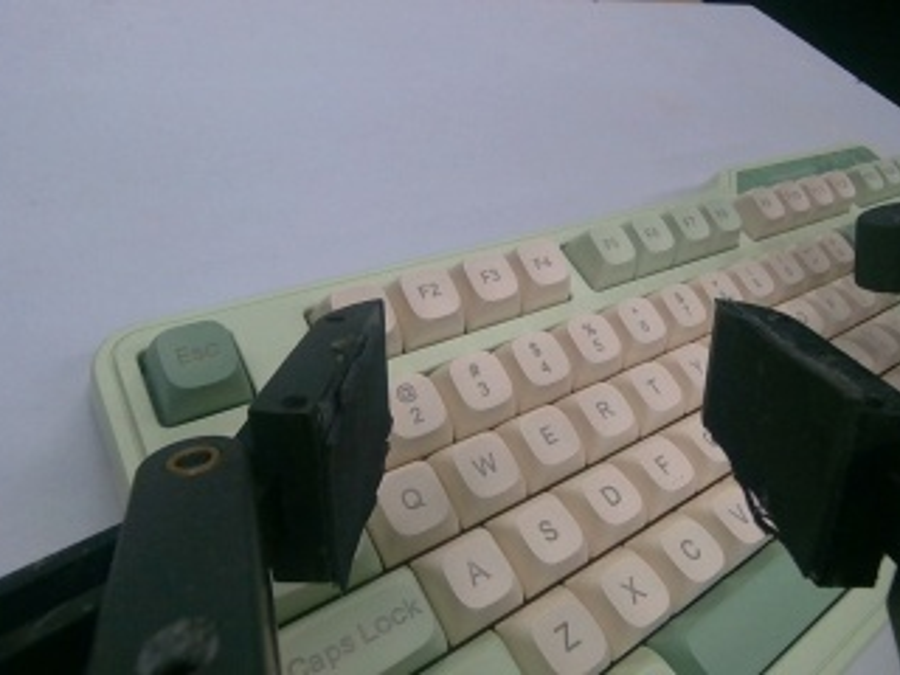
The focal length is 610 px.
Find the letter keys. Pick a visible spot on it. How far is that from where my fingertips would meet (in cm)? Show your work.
Where the fingertips would meet: pixel (540, 348), depth ≈ 11.2 cm
Letter keys: pixel (566, 423), depth ≈ 15.0 cm
Ahead = object depth - fingertip depth = 15.0 - 11.2 = 3.8 cm
Right of the fingertips ≈ 1.0 cm
Down from the fingertips ≈ 1.9 cm
Straight-line distance = sqrt(ahead^2 + right^2 + down^2) = sqrt(3.8^2 + 1.0^2 + 1.9^2) = 4.4 cm
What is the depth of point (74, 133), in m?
0.21
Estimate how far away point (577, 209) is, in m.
0.27
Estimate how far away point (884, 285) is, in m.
0.18
